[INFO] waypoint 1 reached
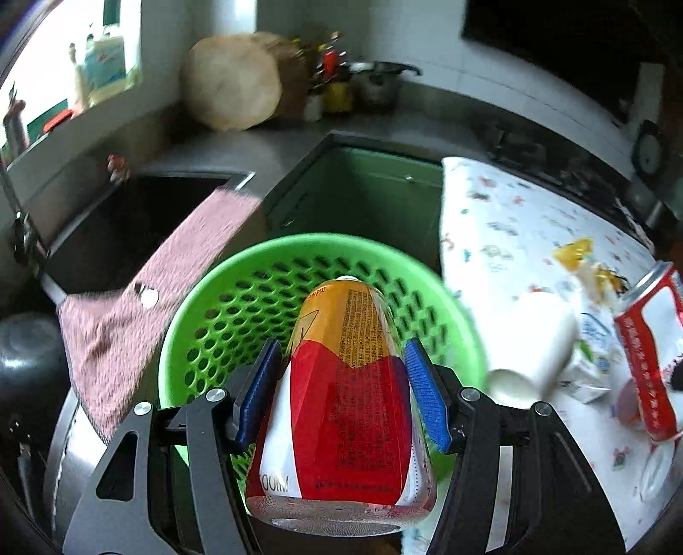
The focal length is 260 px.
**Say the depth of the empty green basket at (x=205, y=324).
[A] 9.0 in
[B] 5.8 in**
A

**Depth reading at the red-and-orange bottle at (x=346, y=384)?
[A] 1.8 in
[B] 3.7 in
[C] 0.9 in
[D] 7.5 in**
B

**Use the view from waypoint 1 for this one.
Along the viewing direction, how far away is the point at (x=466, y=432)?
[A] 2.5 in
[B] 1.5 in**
A

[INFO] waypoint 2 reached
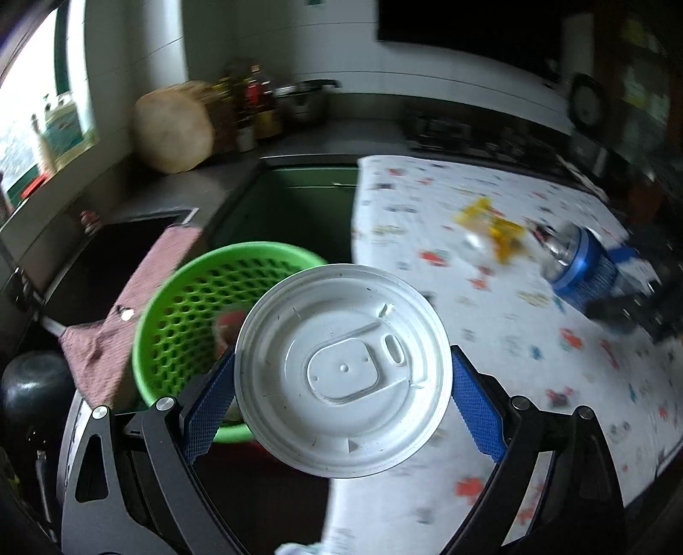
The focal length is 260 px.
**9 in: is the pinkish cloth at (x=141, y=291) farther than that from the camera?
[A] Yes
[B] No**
A

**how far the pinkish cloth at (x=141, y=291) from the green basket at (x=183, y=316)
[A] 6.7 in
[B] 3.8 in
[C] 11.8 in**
B

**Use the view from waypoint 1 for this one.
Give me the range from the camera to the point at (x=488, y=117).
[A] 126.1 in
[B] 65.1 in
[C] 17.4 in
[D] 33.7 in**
D

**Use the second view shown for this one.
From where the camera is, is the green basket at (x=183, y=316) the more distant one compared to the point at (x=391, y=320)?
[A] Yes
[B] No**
A

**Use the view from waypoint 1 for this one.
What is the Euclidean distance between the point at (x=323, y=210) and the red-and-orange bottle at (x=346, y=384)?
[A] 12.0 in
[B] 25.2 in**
B

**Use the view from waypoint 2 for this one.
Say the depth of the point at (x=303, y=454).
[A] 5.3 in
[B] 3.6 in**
B

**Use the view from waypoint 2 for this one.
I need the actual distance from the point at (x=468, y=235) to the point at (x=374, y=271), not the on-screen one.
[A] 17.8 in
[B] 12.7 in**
B

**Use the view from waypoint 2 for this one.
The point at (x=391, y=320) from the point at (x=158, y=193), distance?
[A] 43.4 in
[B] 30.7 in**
B

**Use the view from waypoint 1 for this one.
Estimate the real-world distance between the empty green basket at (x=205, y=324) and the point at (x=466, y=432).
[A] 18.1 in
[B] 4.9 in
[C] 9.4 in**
C

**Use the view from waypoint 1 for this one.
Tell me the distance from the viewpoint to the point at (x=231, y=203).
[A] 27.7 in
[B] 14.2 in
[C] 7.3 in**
B

